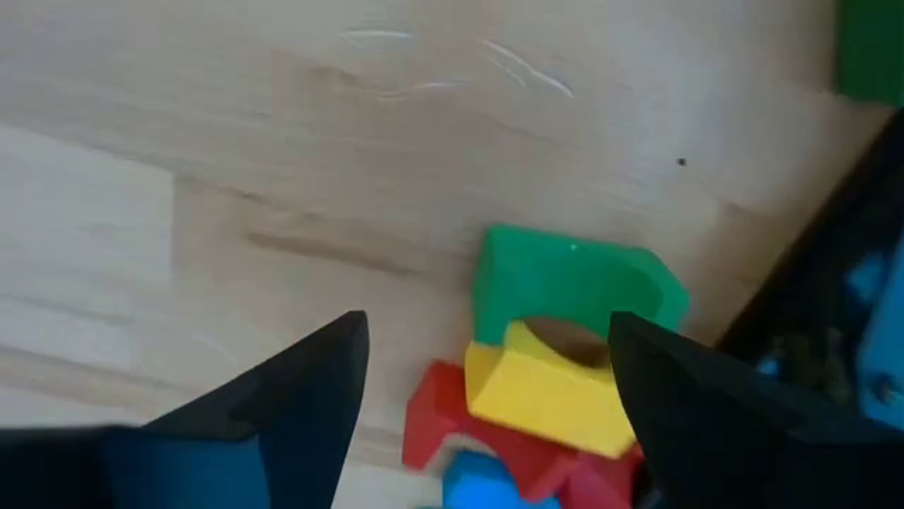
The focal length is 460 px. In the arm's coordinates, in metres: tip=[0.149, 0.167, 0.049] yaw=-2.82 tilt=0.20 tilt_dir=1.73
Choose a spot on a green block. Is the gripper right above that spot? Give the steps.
Green block: at (551, 275)
Spot straight below the gripper: (489, 253)
Offset right in the picture ~ 0.019 m
Offset up in the picture ~ -0.005 m
Picture right, in the arm's axes = (cos(yaw), sin(yaw)) = (cos(-2.82), sin(-2.82)) = (-0.949, -0.316)
Picture up, in the arm's axes = (-sin(yaw), cos(yaw)) = (0.316, -0.949)
Move = offset right * picture right + offset up * picture up = 0.019 * (-0.949, -0.316) + (-0.005) * (0.316, -0.949) = (-0.020, -0.001) m
New position = tip + move = (0.149, 0.167) + (-0.020, -0.001) = (0.129, 0.166) m
Distance to move = sqrt((-0.020)**2 + (-0.001)**2) = 0.02002 m
Lined up (within 0.02 m)? 0.02002 >= 0.02, so no
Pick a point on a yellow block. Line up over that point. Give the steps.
Yellow block: at (547, 396)
Spot straight below the gripper: (489, 253)
Offset right in the picture ~ 0.020 m
Offset up in the picture ~ -0.045 m
Picture right, in the arm's axes = (cos(yaw), sin(yaw)) = (cos(-2.82), sin(-2.82)) = (-0.949, -0.316)
Picture up, in the arm's axes = (-sin(yaw), cos(yaw)) = (0.316, -0.949)
Move = offset right * picture right + offset up * picture up = 0.020 * (-0.949, -0.316) + (-0.045) * (0.316, -0.949) = (-0.033, 0.036) m
New position = tip + move = (0.149, 0.167) + (-0.033, 0.036) = (0.116, 0.203) m
Distance to move = sqrt((-0.033)**2 + 0.036**2) = 0.049 m
Lined up before the move (within 0.02 m)? 0.049 >= 0.02, so no
